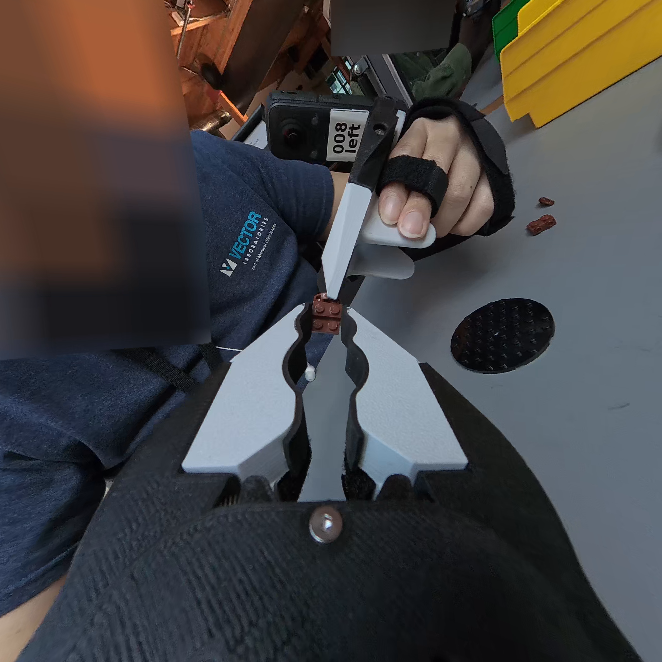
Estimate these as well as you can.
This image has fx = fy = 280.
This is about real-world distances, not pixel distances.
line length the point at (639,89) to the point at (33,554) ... 63.5 centimeters
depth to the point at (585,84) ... 30.4 centimeters
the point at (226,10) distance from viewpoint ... 418.7 centimeters
